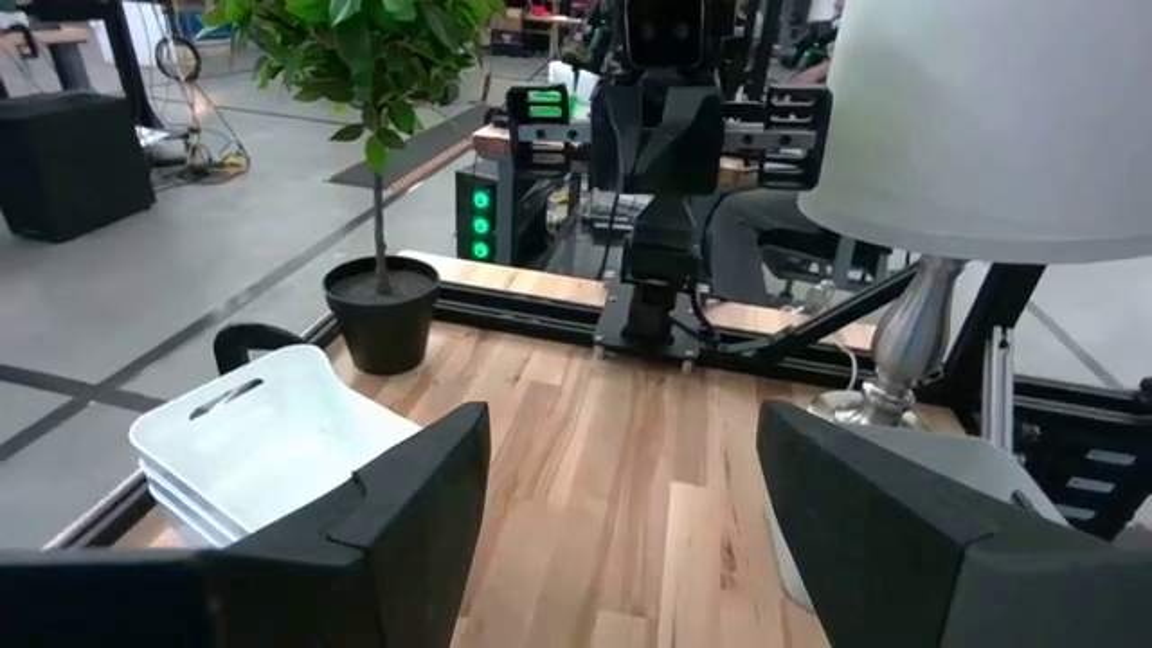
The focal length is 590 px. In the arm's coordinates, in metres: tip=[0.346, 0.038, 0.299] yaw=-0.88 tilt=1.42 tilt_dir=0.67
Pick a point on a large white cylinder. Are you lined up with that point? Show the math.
Large white cylinder: pixel (990, 152)
Going straight down, the gripper lands: below the image
Gap right in the image ≈ 0.234 m
Gap up in the image ≈ 0.264 m
Image right, in the arm's axes = (cos(yaw), sin(yaw)) = (cos(-0.88), sin(-0.88)) = (0.637, -0.771)
Image up, in the arm's axes = (-sin(yaw), cos(yaw)) = (0.771, 0.637)
Move = gap right × image right + gap up × image up = 0.234 × (0.637, -0.771) + 0.264 × (0.771, 0.637) = (0.353, -0.012) m
Target = tip + move = (0.346, 0.038) + (0.353, -0.012) = (0.699, 0.026) m
Distance to move = √(0.353² + (-0.012)²) = 0.353 m
Lined up (within 0.02 m)? 0.353 ≥ 0.02, so no
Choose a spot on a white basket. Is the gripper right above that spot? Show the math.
White basket: pixel (261, 440)
Going straight down, the gripper lands: below the image
Gap right in the image ≈ -0.236 m
Gap up in the image ≈ 0.265 m
Image right, in the arm's axes = (cos(yaw), sin(yaw)) = (cos(-0.88), sin(-0.88)) = (0.637, -0.771)
Image up, in the arm's axes = (-sin(yaw), cos(yaw)) = (0.771, 0.637)
Move = gap right × image right + gap up × image up = -0.236 × (0.637, -0.771) + 0.265 × (0.771, 0.637) = (0.054, 0.351) m
Target = tip + move = (0.346, 0.038) + (0.054, 0.351) = (0.400, 0.389) m
Distance to move = √(0.054² + 0.351²) = 0.355 m
Lined up (within 0.02 m)? 0.355 ≥ 0.02, so no
